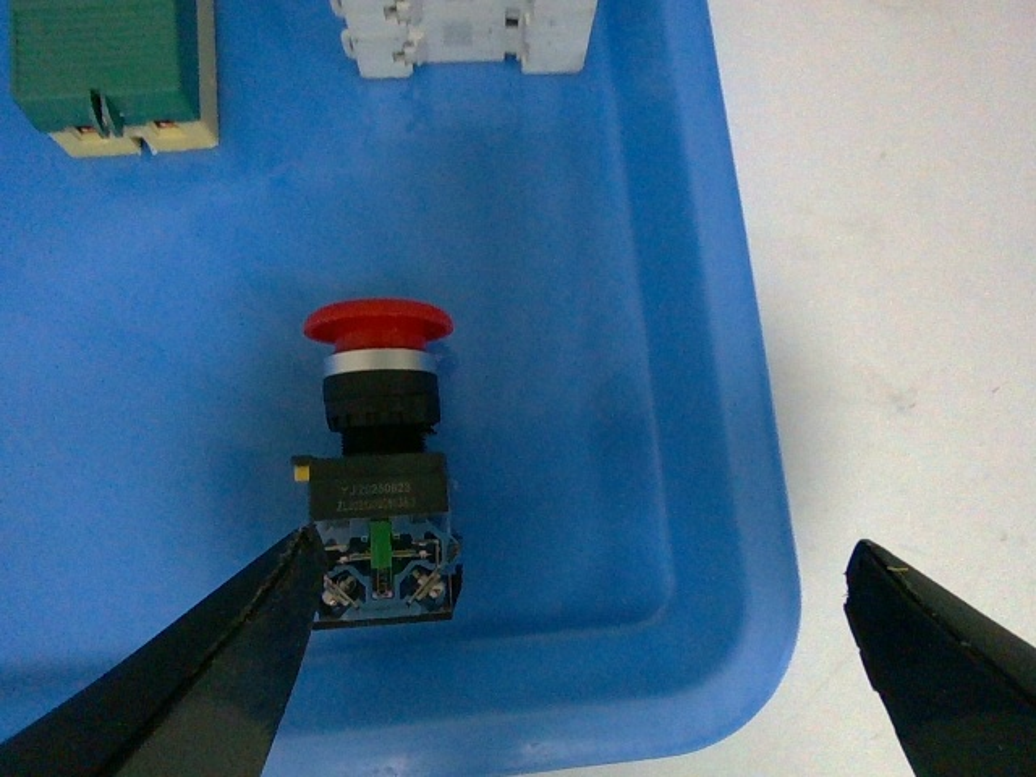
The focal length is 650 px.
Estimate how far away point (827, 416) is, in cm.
19.8
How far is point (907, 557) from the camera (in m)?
0.19
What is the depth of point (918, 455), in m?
0.20
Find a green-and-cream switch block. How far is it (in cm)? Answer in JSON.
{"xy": [114, 73], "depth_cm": 17.1}
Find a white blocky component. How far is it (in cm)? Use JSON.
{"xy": [462, 33], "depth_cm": 19.7}
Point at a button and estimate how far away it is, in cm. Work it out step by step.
Location: (381, 462)
Edge pixels: (368, 300), (381, 622)
Size in pixels = √((381 - 368)² + (622 - 300)²) = 322 px
Physical size ≈ 7.5 cm
Distance = focal length · physical size / size in pixels = 650 · 7.5 / 322 = 15.1 cm
